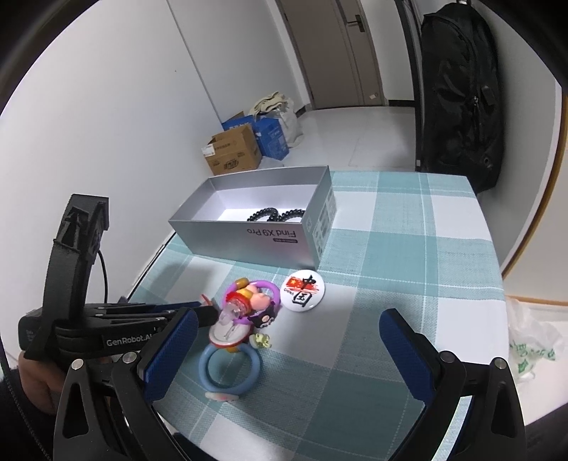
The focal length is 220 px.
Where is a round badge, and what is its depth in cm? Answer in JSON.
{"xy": [302, 290], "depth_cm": 19.2}
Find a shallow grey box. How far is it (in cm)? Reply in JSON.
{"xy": [212, 223], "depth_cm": 20.9}
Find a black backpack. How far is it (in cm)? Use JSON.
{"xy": [462, 141], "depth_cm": 28.3}
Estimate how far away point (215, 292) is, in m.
0.23
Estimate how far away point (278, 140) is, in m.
1.30
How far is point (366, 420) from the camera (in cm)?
10.7
